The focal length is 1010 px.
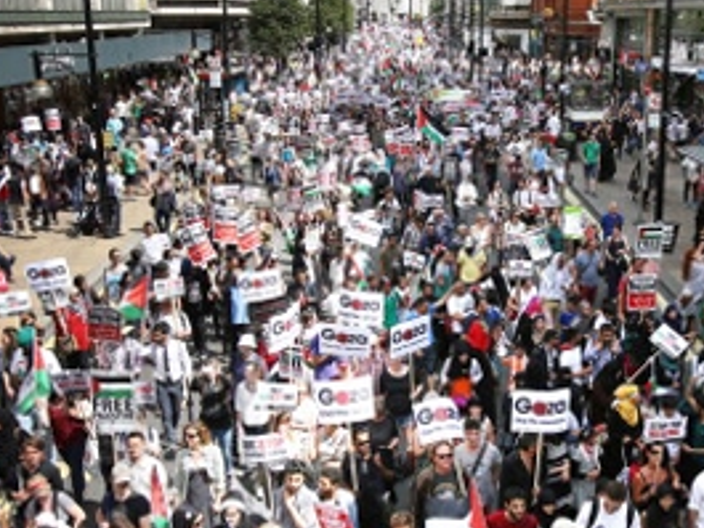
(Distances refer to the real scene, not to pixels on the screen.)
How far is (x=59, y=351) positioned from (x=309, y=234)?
18.6 feet

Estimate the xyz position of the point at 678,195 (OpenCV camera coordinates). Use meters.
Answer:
(10.07, -2.13, 30.35)

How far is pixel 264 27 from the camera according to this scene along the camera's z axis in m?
68.3

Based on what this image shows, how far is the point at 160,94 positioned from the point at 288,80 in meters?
7.63

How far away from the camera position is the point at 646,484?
8.42 metres

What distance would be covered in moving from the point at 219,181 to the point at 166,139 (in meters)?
9.62

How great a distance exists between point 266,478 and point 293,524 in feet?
6.91

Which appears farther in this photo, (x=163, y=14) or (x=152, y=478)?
(x=163, y=14)

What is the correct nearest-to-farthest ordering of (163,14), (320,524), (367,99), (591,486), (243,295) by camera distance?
(320,524) → (591,486) → (243,295) → (367,99) → (163,14)

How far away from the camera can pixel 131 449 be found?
885 cm

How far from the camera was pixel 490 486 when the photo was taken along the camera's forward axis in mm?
8960

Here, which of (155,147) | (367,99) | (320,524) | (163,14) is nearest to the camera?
(320,524)

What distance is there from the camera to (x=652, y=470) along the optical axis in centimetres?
842

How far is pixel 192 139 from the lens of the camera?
32575 millimetres

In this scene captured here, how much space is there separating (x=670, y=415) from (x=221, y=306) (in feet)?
27.7

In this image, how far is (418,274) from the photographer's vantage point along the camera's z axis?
1513 cm

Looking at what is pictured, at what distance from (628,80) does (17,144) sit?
120 ft

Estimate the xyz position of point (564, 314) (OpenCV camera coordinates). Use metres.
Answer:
(2.81, 0.67, 13.10)

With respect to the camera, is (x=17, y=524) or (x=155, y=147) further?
(x=155, y=147)

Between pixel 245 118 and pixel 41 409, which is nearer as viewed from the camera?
pixel 41 409

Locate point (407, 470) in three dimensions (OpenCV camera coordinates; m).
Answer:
(0.60, 2.19, 10.56)

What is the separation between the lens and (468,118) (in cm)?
3550

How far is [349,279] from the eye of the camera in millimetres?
15524
